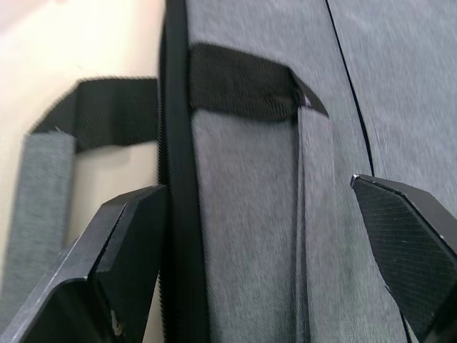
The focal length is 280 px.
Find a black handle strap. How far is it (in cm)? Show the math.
Location: (243, 86)
Edge pixels: (190, 73), (318, 98)
Size in the image = sqrt((318 - 190)**2 + (98 - 73)**2) = 130 px
True size ~ 6.3 cm
Depth = focal length * true size / size in the image = 280 * 6.3 / 130 = 13.6 cm
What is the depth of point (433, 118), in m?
0.17
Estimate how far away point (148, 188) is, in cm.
9.5
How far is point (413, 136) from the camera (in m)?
0.15
